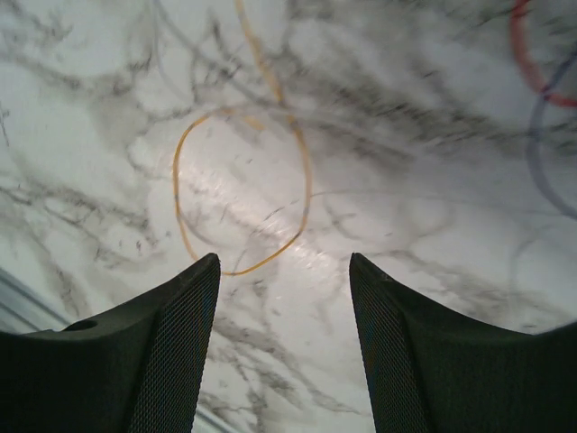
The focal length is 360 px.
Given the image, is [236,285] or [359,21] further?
[236,285]

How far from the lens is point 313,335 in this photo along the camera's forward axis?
23.4cm

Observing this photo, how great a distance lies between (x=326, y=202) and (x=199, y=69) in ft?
0.33

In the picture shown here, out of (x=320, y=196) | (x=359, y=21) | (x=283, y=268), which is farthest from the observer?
(x=283, y=268)

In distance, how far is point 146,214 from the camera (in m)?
0.23

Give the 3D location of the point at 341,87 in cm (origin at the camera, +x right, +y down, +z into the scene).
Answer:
(2.6, -6.6, 17.8)

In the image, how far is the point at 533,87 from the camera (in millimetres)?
158

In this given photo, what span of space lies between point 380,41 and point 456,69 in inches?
1.50

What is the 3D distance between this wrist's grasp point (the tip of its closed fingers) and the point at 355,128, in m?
0.08

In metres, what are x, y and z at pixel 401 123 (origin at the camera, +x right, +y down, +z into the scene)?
(0.056, -0.048, 0.177)

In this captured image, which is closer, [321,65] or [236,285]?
[321,65]

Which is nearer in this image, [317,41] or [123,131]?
[317,41]

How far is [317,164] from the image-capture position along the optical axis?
194 mm

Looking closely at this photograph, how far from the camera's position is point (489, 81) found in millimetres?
162

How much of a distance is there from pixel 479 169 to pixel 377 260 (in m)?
0.07

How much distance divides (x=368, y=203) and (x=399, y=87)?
0.06m

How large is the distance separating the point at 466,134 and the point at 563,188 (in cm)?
5.3

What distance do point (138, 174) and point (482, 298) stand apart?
0.22 metres

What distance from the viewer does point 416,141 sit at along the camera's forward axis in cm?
17.8

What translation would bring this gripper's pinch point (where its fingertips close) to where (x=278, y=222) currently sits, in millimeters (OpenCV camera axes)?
(-2, -16, 63)

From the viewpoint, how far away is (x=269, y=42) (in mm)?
179

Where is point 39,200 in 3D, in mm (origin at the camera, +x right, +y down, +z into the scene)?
(-181, -13, 253)

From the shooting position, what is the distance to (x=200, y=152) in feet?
0.69

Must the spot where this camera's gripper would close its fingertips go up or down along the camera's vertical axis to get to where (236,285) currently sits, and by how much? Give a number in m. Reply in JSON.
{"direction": "down", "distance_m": 0.026}

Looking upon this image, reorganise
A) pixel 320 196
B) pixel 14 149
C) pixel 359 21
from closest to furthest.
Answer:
1. pixel 359 21
2. pixel 320 196
3. pixel 14 149

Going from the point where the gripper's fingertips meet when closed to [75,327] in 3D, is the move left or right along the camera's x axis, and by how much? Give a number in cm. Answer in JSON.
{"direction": "left", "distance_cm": 3.9}

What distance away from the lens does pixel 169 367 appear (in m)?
0.09
